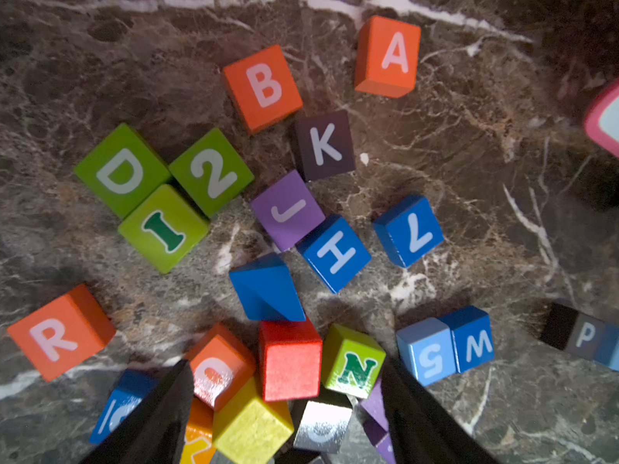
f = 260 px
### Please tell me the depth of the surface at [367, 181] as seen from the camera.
Approximately 161 mm.

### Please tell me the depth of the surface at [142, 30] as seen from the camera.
Approximately 117 mm.

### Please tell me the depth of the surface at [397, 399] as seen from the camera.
Approximately 87 mm.

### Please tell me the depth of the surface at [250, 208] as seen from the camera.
Approximately 142 mm.

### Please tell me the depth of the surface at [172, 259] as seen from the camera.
Approximately 116 mm.

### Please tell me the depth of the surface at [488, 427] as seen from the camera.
Approximately 215 mm.

